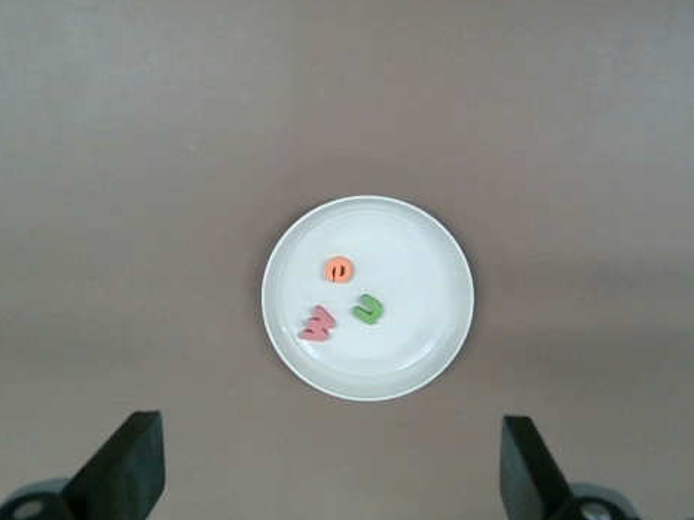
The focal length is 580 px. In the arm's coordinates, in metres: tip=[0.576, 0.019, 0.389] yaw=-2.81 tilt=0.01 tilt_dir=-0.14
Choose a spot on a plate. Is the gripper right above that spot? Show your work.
Plate: pixel (366, 265)
Going straight down, the gripper lands at: (362, 236)
Error right in the picture ≈ 0.003 m
Error up in the picture ≈ -0.028 m
Picture right, in the arm's axes = (cos(yaw), sin(yaw)) = (cos(-2.81), sin(-2.81)) = (-0.946, -0.326)
Picture up, in the arm's axes = (-sin(yaw), cos(yaw)) = (0.326, -0.946)
Move = error right * picture right + error up * picture up = 0.003 * (-0.946, -0.326) + (-0.028) * (0.326, -0.946) = (-0.012, 0.026) m
Goal = tip + move = (0.576, 0.019) + (-0.012, 0.026) = (0.564, 0.045) m
Distance to move = sqrt((-0.012)^2 + 0.026^2) = 0.029 m
Lined up (within 0.02 m)? 0.029 >= 0.02, so no
